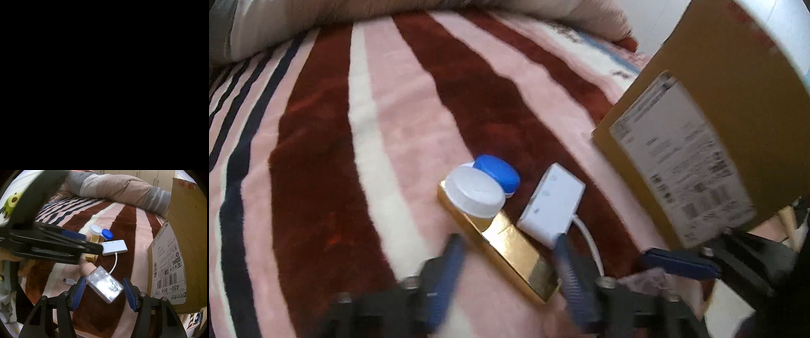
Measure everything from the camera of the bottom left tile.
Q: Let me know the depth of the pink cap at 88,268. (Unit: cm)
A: 12.5 cm
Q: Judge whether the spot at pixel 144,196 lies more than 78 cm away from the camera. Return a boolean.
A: False
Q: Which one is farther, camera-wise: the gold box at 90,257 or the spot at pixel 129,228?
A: The spot at pixel 129,228
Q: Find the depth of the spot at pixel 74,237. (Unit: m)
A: 0.153 m
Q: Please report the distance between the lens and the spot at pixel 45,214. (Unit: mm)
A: 307 mm
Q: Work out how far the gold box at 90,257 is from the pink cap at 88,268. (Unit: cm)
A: 2.7 cm
